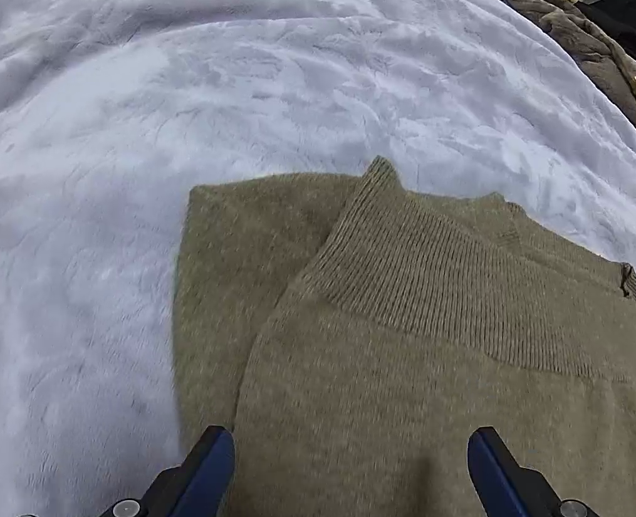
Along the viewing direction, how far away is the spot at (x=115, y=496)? 4.4 in from the camera.
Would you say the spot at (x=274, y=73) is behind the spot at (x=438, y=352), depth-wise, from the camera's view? Yes
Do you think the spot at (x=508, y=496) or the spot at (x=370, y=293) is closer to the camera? I'd say the spot at (x=508, y=496).
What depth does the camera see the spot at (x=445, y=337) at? I'd say 6.8 in.
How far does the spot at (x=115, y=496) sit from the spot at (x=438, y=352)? Roughly 6.1 in.
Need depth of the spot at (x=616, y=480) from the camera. 6.1 in.
